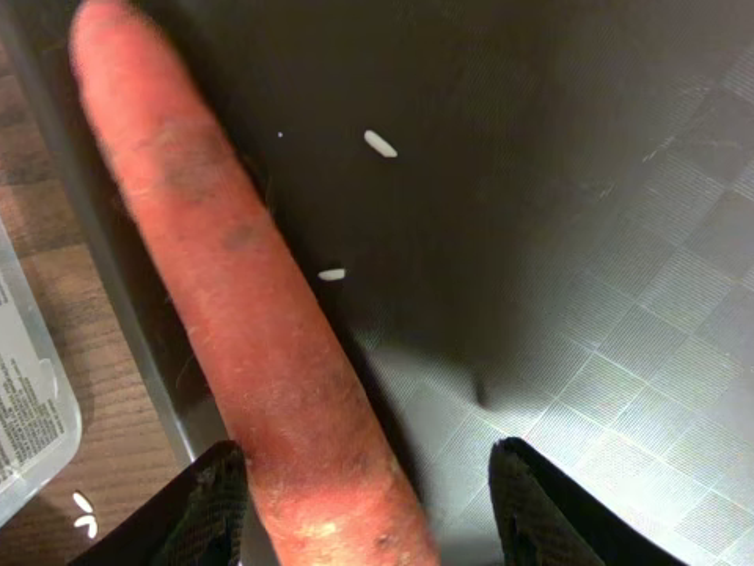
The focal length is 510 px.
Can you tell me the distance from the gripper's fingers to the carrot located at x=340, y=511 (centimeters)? 0.9 cm
